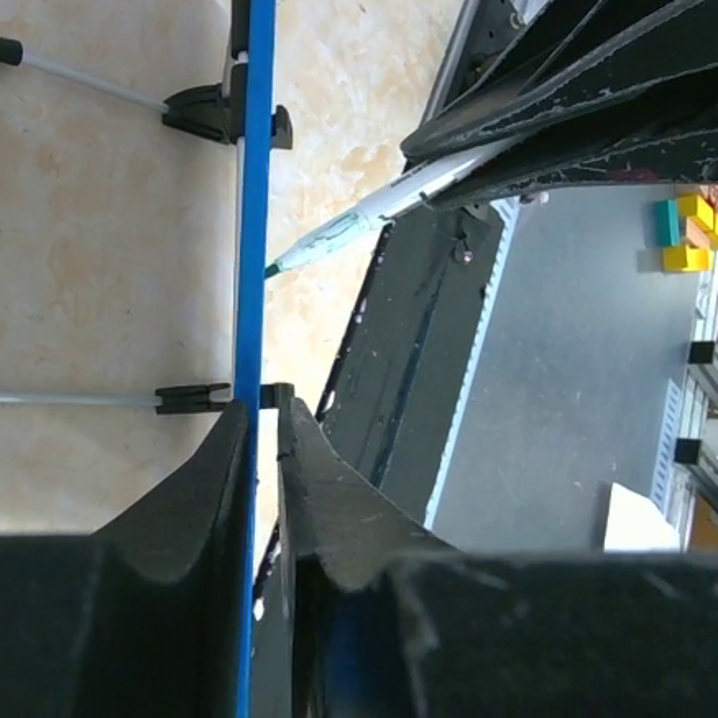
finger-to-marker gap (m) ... 0.09
